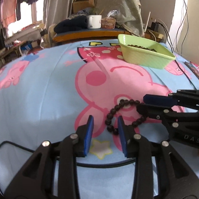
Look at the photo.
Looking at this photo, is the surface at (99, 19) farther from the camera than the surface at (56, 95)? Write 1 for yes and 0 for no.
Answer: 1
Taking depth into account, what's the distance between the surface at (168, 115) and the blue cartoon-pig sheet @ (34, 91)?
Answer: 229 millimetres
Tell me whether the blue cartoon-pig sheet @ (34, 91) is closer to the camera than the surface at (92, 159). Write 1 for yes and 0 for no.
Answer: 0
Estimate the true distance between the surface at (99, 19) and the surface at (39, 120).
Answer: 515 millimetres
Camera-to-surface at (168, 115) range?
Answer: 85 millimetres
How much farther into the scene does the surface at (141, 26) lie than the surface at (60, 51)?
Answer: 59 millimetres
